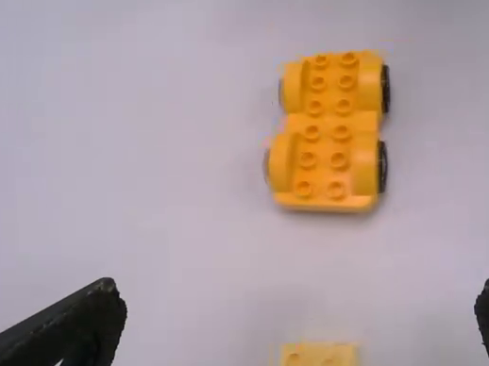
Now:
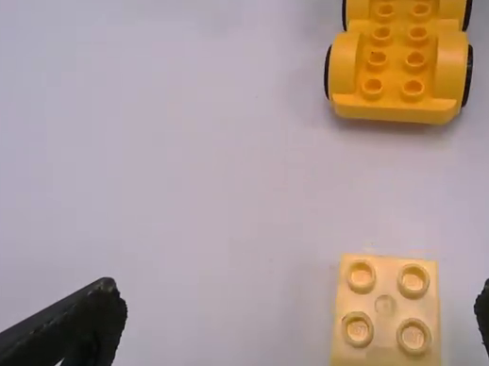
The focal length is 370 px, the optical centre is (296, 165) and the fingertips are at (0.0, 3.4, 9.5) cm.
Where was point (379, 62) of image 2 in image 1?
[308, 163]
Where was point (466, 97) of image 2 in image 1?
[384, 186]
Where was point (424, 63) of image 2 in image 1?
[345, 163]
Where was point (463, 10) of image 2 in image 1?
[380, 102]
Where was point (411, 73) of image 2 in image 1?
[336, 171]
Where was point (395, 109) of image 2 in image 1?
[324, 206]
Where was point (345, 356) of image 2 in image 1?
out of view
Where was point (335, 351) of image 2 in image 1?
out of view
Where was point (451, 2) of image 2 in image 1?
[368, 95]
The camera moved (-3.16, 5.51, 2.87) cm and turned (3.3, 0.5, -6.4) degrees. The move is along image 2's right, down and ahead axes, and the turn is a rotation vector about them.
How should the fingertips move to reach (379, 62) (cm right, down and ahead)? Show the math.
Match in image 1: (308, 163)
Lens distortion: small
Corrected for the turn = (308, 163) rotated by (-3.3, -0.5, 6.4) degrees = (304, 185)
Shift in y = 185 − 62 = 123 px
Pixels from centre = 185 − 165 = 20 px
Depth = (focal length × move down − pixels from centre × move ahead) / shift = (370 × 5.51 − 20 × 2.87) / 123 = (2038.7 − 57.4) / 123 = 1981.3 / 123 = 16.1 cm
Right of the camera = (x − centre x) × depth / focal length = (379 − 296) × 16.1 / 370 = 3.6 cm
Down from the camera = (y − centre y) × depth / focal length = (62 − 165) × 16.1 / 370 = -4.5 cm
Offset = (right, down, depth) − fingertips = (3.6, -4.5, 16.1) − (0.0, 3.4, 9.5) = (3.6, -7.9, 6.6) cm
Is that point where the fingertips would close? no
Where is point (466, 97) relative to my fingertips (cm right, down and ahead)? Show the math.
Match in image 1: (384, 186)
Lens distortion: small
Corrected for the turn = (384, 186) rotated by (-3.3, -0.5, 6.4) degrees = (377, 217)
Shift in y = 217 − 97 = 120 px
Pixels from centre = 217 − 165 = 52 px
Depth = (focal length × move down − pixels from centre × move ahead) / shift = (370 × 5.51 − 52 × 2.87) / 120 = (2038.7 − 149.24) / 120 = 1889.46 / 120 = 15.7 cm
Right of the camera = (x − centre x) × depth / focal length = (466 − 296) × 15.7 / 370 = 7.2 cm
Down from the camera = (y − centre y) × depth / focal length = (97 − 165) × 15.7 / 370 = -2.9 cm
Offset = (right, down, depth) − fingertips = (7.2, -2.9, 15.7) − (0.0, 3.4, 9.5) = (7.2, -6.3, 6.2) cm
Is that point where the fingertips would close? no
